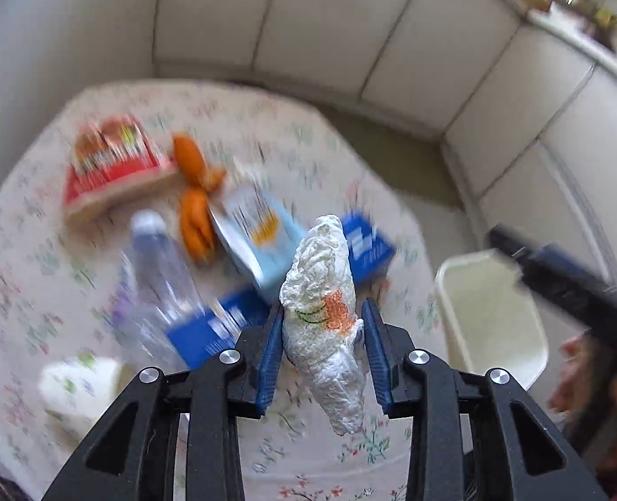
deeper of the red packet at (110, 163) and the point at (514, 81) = The point at (514, 81).
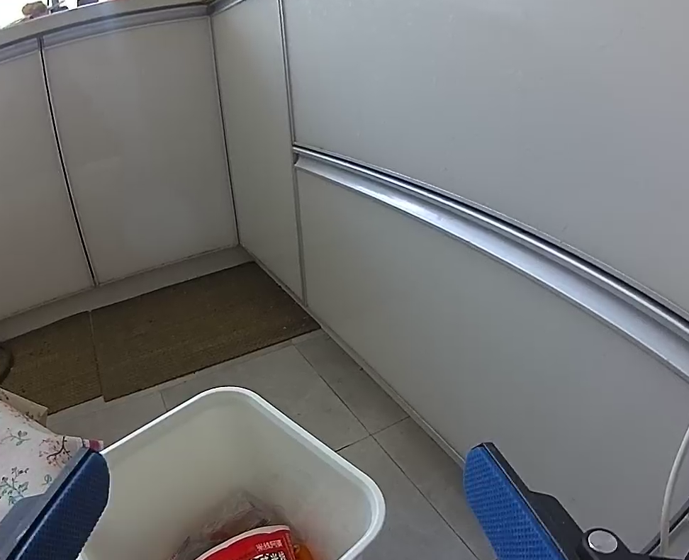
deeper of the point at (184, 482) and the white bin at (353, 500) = The point at (184, 482).
